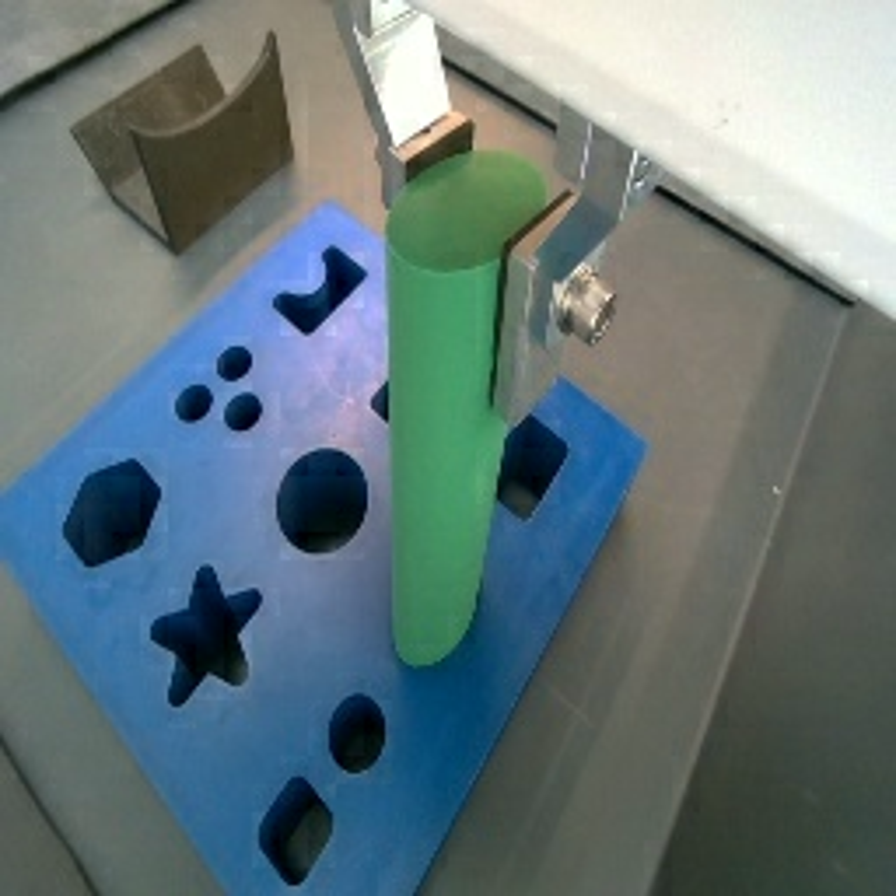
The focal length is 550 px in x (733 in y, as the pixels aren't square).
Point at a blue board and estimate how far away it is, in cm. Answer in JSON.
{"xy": [208, 547], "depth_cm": 24.8}
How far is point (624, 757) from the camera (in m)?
0.263
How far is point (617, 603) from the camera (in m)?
0.296
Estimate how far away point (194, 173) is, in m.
0.377
